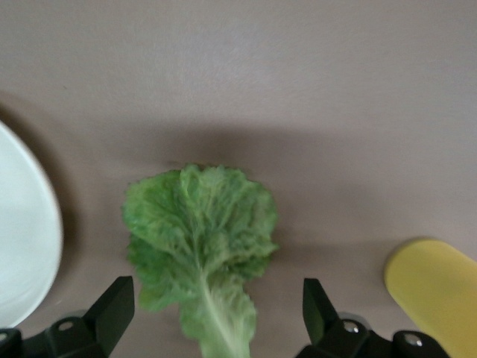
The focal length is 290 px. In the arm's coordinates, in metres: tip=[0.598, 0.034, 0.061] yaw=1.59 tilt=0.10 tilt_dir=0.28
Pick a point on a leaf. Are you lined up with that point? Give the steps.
Leaf: at (199, 227)
Spot straight below the gripper: (223, 247)
Offset right in the picture ≈ -0.018 m
Offset up in the picture ≈ 0.014 m
Picture right, in the arm's axes = (cos(yaw), sin(yaw)) = (cos(1.59), sin(1.59)) = (-0.019, 1.000)
Picture up, in the arm's axes = (-sin(yaw), cos(yaw)) = (-1.000, -0.019)
Move = offset right × picture right + offset up × picture up = -0.018 × (-0.019, 1.000) + 0.014 × (-1.000, -0.019) = (-0.014, -0.018) m
Goal = tip + move = (0.598, 0.034) + (-0.014, -0.018) = (0.584, 0.016) m
Distance to move = √((-0.014)² + (-0.018)²) = 0.023 m
Lined up (within 0.02 m)? 0.023 ≥ 0.02, so no
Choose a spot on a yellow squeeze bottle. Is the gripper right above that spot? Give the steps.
Yellow squeeze bottle: at (432, 293)
Spot straight below the gripper: (223, 247)
Offset right in the picture ≈ 0.140 m
Offset up in the picture ≈ -0.023 m
Picture right, in the arm's axes = (cos(yaw), sin(yaw)) = (cos(1.59), sin(1.59)) = (-0.019, 1.000)
Picture up, in the arm's axes = (-sin(yaw), cos(yaw)) = (-1.000, -0.019)
Move = offset right × picture right + offset up × picture up = 0.140 × (-0.019, 1.000) + (-0.023) × (-1.000, -0.019) = (0.020, 0.140) m
Goal = tip + move = (0.598, 0.034) + (0.020, 0.140) = (0.618, 0.174) m
Distance to move = √(0.020² + 0.140²) = 0.141 m
Lined up (within 0.02 m)? 0.141 ≥ 0.02, so no
